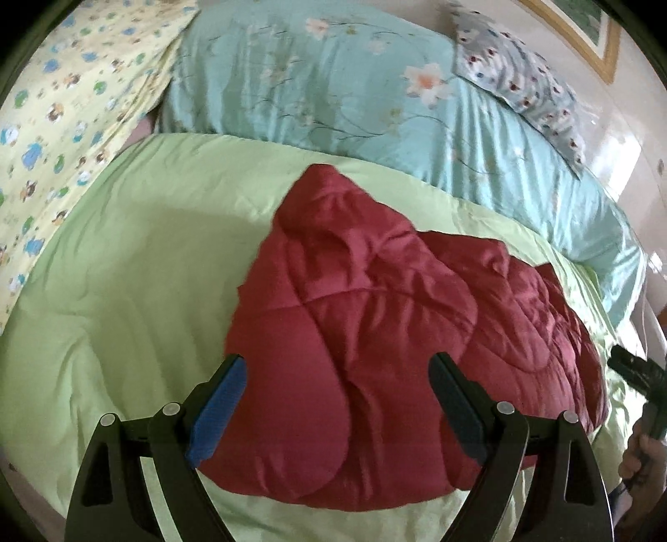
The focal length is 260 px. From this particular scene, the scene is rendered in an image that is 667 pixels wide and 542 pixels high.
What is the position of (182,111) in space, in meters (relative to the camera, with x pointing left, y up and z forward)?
(0.368, 0.406, 0.461)

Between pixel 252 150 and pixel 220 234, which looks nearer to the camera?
pixel 220 234

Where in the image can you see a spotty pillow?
(520, 83)

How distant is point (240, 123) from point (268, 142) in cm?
9.3

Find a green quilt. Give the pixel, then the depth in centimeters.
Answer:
(138, 258), 27.7 centimeters

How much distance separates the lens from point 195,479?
0.041 metres

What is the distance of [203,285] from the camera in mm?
289

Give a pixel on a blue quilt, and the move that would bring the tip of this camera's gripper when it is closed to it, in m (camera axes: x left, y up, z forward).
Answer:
(317, 83), offset (0.034, 0.446, 0.310)

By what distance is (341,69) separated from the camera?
41.2cm

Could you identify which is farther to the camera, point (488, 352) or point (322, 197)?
point (322, 197)

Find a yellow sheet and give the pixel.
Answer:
(66,104)

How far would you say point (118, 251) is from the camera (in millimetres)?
269

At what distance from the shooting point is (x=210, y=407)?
71mm

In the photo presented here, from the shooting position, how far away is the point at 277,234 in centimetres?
24.3

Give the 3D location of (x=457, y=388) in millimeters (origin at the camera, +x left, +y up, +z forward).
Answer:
(-45, -40, 80)

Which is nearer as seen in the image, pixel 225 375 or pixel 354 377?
pixel 225 375

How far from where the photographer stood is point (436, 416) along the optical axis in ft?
0.480

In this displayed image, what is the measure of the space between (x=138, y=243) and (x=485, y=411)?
40.4cm

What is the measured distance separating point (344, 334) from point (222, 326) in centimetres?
15.7

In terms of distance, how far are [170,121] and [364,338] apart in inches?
26.60

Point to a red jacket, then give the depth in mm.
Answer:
(354, 316), 192 mm

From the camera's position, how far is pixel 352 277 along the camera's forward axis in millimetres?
217
